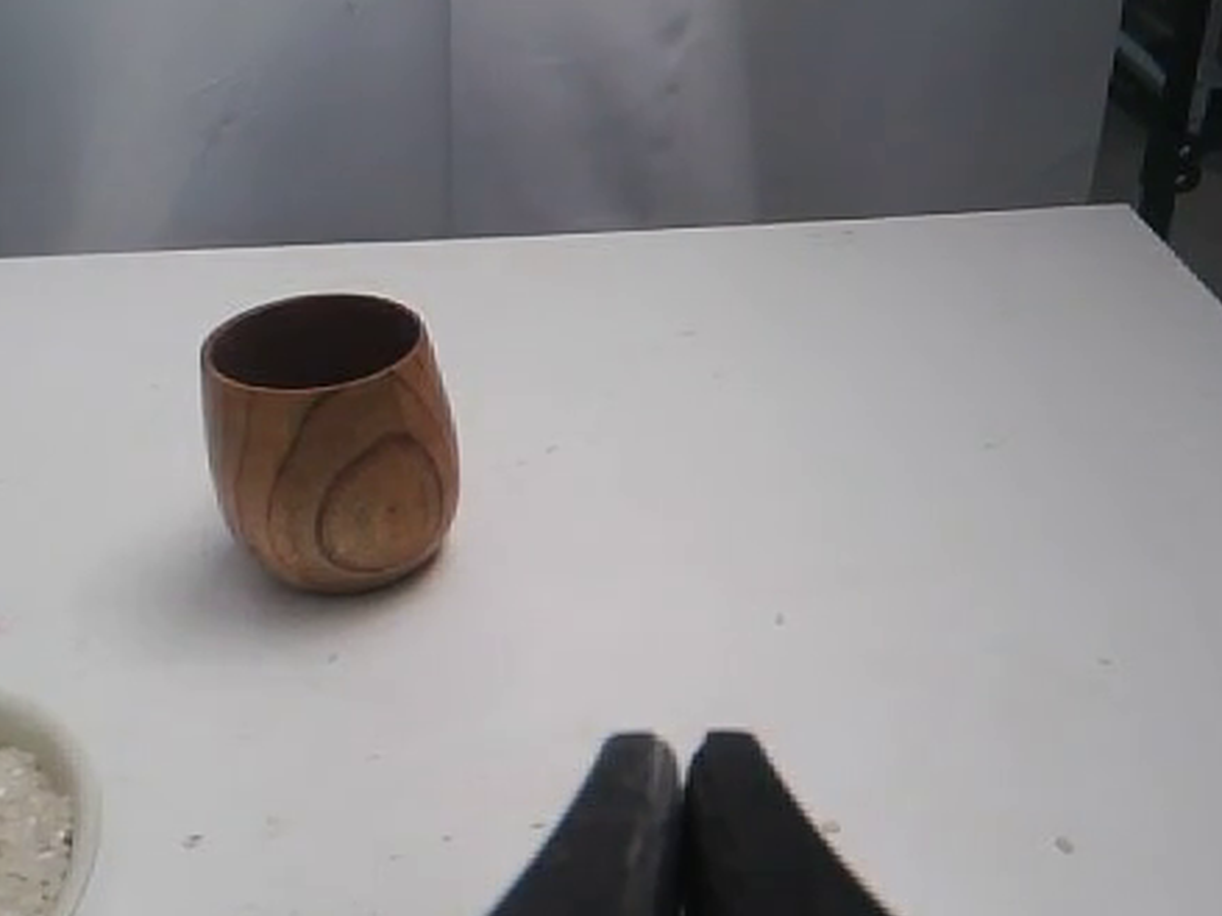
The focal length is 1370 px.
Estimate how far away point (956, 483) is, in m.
0.491
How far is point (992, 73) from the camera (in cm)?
87.7
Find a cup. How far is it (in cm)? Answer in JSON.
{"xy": [332, 441], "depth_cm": 39.5}
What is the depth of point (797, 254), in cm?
66.1
